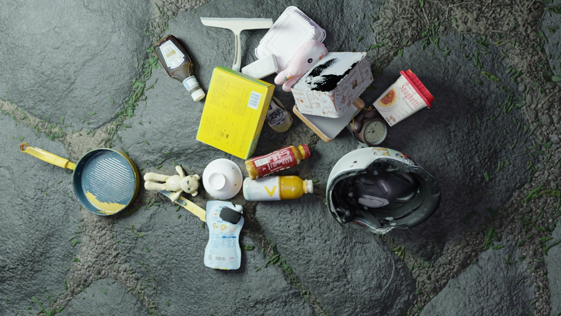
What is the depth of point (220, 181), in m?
1.094
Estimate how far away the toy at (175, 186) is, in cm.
114.4
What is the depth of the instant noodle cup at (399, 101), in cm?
103.7
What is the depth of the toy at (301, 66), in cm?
106.3
